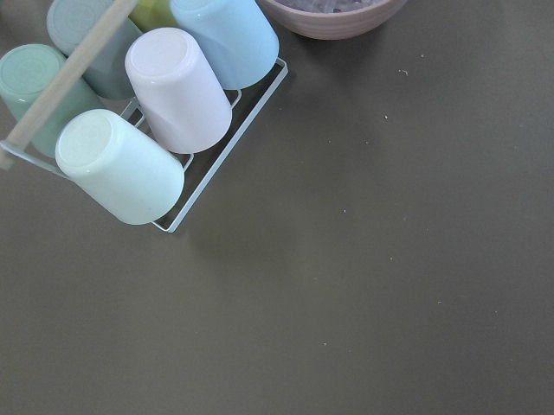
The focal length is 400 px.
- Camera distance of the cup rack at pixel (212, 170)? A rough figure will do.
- 45 centimeters
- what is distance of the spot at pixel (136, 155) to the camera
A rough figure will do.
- 31 centimeters
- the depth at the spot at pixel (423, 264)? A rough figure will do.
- 40 centimeters
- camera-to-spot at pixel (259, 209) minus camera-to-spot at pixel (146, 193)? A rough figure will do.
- 11 centimeters
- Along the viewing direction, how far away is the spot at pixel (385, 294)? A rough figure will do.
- 40 centimeters
